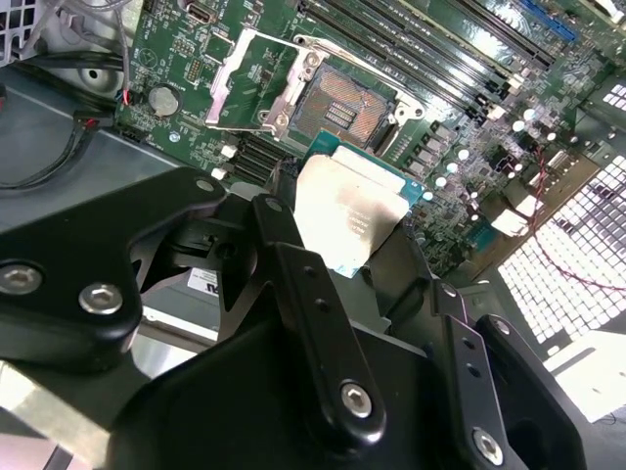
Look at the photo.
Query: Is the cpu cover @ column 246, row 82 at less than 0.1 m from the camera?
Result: No
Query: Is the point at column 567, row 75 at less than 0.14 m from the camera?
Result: No
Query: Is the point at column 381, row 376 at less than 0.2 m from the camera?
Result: Yes
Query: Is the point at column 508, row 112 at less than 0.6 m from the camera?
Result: Yes
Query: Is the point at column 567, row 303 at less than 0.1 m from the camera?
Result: No
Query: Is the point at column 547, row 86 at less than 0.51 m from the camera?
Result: Yes
